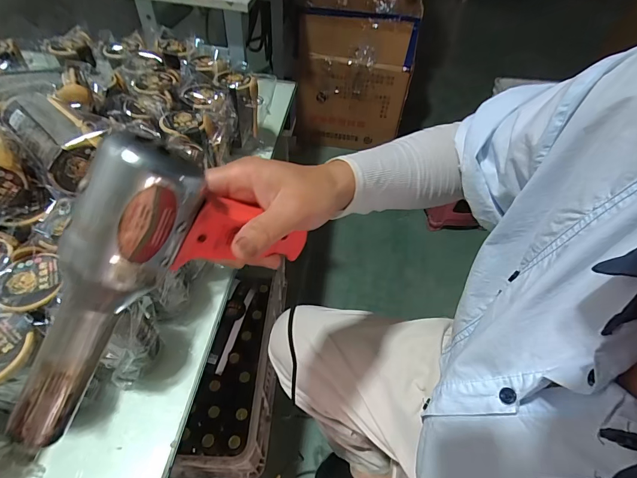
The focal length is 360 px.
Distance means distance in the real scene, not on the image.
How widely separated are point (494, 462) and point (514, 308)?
0.114 metres

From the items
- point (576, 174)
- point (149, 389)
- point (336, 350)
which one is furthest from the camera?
point (336, 350)

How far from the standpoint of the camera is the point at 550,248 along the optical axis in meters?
0.250

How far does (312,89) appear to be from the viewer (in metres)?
1.489

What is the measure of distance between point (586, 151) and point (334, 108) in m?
1.401

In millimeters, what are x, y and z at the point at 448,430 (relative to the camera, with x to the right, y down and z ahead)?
(104, 153, 283)

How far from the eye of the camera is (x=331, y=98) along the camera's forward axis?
59.28 inches

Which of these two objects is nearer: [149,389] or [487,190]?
[487,190]

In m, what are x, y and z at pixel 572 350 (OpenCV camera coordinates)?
(0.164, 0.072, 0.226)

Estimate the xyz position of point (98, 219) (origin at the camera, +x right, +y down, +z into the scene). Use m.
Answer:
(-0.106, -0.009, 0.175)

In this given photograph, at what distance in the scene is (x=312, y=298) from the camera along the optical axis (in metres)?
1.214

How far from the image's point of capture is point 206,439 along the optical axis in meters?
0.702

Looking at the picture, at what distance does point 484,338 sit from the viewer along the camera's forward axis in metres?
0.260

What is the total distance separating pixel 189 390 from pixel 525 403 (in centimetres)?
34.9

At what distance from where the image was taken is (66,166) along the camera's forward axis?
39.5 centimetres

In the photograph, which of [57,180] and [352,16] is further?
[352,16]

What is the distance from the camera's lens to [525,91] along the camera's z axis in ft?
1.010

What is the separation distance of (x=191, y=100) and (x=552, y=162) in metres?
0.508

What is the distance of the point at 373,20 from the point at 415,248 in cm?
82.1

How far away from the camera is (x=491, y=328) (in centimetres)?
25.6

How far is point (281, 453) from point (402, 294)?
633 mm

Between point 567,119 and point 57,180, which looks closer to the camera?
point 567,119

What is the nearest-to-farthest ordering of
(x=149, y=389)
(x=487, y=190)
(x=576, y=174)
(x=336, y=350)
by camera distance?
(x=576, y=174) < (x=487, y=190) < (x=149, y=389) < (x=336, y=350)
